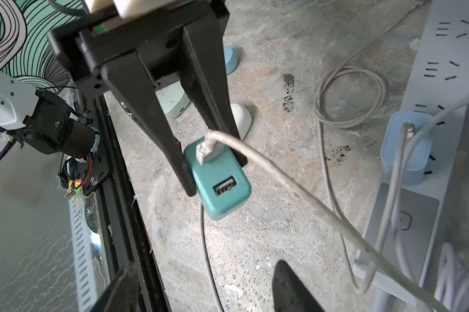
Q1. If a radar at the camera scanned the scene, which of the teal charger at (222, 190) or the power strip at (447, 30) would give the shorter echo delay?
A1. the teal charger

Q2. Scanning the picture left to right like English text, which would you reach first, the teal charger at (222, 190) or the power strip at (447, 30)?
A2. the teal charger

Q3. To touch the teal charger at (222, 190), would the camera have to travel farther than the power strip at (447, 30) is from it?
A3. no

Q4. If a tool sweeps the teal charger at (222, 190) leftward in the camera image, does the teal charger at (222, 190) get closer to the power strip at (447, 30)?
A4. no

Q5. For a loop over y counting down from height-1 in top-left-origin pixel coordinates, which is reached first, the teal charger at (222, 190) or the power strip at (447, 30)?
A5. the teal charger

